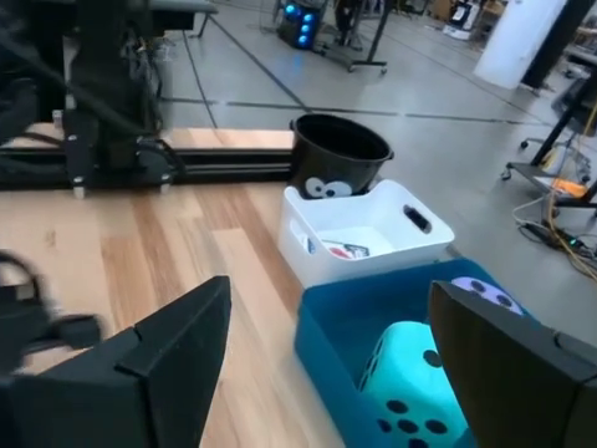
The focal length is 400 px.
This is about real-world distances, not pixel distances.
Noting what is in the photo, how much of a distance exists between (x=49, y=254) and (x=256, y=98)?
3.26 meters

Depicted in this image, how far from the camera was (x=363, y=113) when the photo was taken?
378.5 cm

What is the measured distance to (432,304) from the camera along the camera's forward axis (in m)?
0.11

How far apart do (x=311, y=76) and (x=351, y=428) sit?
4.36m

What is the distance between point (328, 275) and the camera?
1.436 feet

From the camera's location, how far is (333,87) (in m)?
4.19

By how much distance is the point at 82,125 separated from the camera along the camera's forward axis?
0.59 metres

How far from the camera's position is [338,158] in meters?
0.54

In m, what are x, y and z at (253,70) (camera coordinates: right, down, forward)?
(-0.456, -1.543, 4.071)

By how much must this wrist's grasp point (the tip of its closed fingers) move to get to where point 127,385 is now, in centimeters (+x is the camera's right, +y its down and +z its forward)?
(-3.2, 0.3, -5.4)

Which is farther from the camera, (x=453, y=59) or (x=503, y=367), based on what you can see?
(x=453, y=59)

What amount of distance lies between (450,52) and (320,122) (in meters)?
6.69

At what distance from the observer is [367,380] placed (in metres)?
0.36

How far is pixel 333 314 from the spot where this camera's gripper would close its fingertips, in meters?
0.34

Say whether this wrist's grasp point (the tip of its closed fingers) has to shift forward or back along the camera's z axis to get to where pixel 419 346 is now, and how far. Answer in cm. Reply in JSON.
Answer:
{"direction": "forward", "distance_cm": 23.6}

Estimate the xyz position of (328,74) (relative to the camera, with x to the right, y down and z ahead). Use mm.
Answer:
(343, -1689, 4579)

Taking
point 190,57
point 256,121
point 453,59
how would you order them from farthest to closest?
point 453,59 → point 190,57 → point 256,121

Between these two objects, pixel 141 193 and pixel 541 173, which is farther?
pixel 541 173

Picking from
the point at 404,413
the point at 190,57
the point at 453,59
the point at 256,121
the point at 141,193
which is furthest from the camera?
the point at 453,59

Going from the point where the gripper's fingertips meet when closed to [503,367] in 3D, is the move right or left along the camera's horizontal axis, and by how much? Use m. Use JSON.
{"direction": "right", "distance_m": 0.029}

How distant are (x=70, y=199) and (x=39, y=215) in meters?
0.04

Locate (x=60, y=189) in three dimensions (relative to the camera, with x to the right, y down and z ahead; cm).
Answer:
(-30.4, -4.4, 51.1)

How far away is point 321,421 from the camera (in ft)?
1.18

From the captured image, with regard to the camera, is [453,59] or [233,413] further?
[453,59]

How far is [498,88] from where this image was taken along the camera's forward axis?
5670mm

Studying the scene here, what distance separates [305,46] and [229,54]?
3.942 ft

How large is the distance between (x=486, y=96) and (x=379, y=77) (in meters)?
1.53
